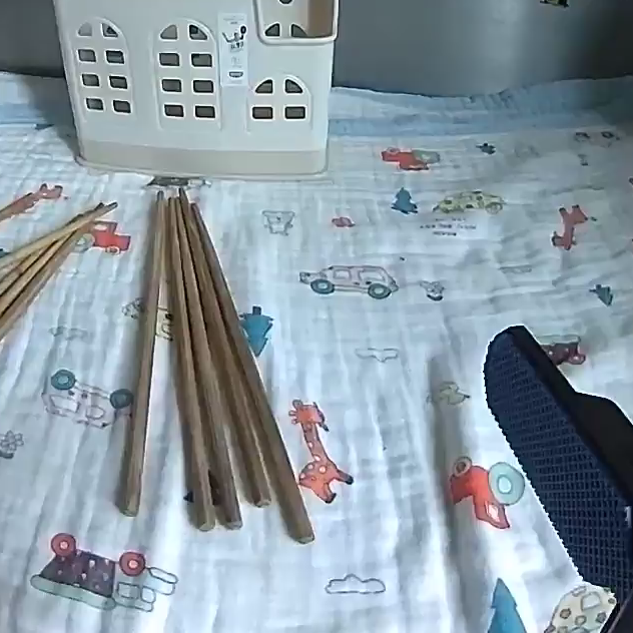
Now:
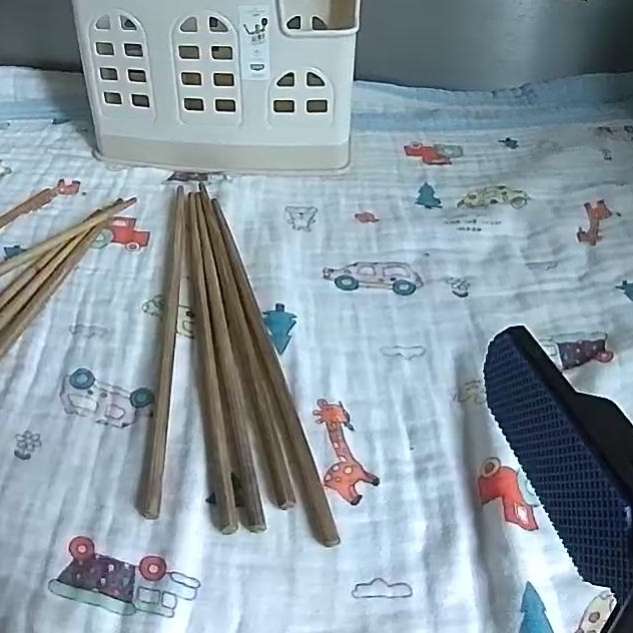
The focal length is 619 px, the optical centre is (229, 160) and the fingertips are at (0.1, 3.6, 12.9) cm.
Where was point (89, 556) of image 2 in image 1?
[71, 552]
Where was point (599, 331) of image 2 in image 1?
[572, 333]
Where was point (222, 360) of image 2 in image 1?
[200, 361]
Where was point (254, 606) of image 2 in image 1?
[231, 601]
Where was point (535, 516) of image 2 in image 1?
[507, 515]
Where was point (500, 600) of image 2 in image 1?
[471, 596]
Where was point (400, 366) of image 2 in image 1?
[374, 367]
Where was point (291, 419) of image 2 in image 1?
[267, 419]
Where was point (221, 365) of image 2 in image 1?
[199, 366]
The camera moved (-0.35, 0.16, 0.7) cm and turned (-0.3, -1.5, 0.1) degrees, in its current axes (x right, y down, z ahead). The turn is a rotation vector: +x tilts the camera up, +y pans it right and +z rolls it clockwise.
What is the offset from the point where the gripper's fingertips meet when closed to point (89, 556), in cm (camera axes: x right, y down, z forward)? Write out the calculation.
In image 1: (71, 552)
Lens distortion: too large to triangulate
Depth ~ 20.4 cm
Right of the camera ~ -5.5 cm
Down from the camera ~ 15.7 cm
Offset = (right, down, depth) - fingertips = (-5.5, 15.7, 20.4) - (0.1, 3.6, 12.9) = (-5.6, 12.1, 7.5) cm
Is that point where the fingertips would close? no
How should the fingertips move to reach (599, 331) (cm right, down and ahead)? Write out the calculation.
In image 1: (572, 333)
Lens distortion: too large to triangulate
Depth ~ 28.4 cm
Right of the camera ~ 20.2 cm
Down from the camera ~ 9.3 cm
Offset = (right, down, depth) - fingertips = (20.2, 9.3, 28.4) - (0.1, 3.6, 12.9) = (20.1, 5.7, 15.5) cm
Is that point where the fingertips would close? no
